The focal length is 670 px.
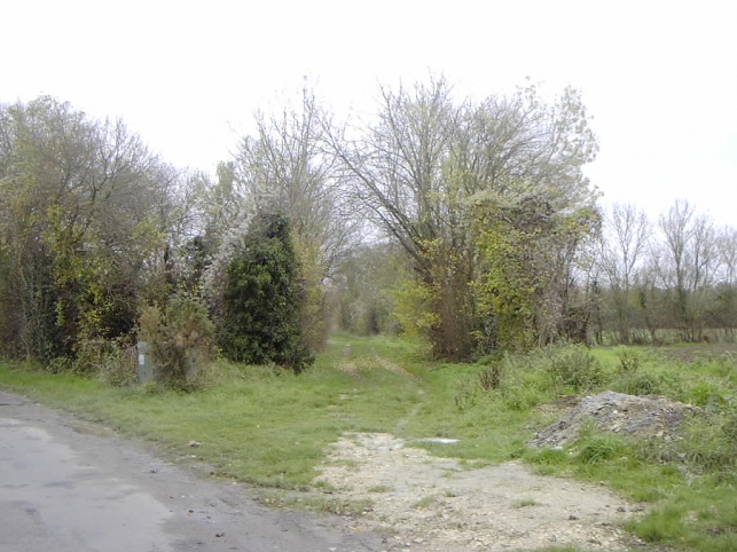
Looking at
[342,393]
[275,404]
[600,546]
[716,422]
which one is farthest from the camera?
[342,393]

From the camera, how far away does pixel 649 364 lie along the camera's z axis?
13.9 meters

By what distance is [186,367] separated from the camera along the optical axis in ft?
51.1

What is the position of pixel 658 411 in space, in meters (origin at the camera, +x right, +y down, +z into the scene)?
(3.92, 1.83, 8.91)

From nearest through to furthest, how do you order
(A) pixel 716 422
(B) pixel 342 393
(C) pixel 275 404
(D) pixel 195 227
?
(A) pixel 716 422
(C) pixel 275 404
(B) pixel 342 393
(D) pixel 195 227

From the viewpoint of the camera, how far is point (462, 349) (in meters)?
25.1

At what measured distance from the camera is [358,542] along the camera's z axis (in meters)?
6.04

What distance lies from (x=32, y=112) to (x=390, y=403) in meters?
16.6

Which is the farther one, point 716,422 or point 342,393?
point 342,393

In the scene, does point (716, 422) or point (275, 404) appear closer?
point (716, 422)

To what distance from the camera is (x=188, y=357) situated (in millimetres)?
15559

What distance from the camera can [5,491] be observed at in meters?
7.57

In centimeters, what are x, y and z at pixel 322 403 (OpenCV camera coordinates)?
(-105, 293, 1528)

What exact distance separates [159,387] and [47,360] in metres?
8.73

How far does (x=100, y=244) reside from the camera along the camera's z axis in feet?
71.1

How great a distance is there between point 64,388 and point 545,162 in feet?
63.5

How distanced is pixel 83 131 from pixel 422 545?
21322 mm

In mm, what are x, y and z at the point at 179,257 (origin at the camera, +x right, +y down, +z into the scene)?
(-5956, -595, 21094)

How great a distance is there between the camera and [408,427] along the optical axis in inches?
482

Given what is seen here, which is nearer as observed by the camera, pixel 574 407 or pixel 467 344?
pixel 574 407

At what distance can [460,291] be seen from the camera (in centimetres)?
2521

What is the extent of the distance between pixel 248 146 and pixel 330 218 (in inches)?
187

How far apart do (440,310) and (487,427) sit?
1447cm
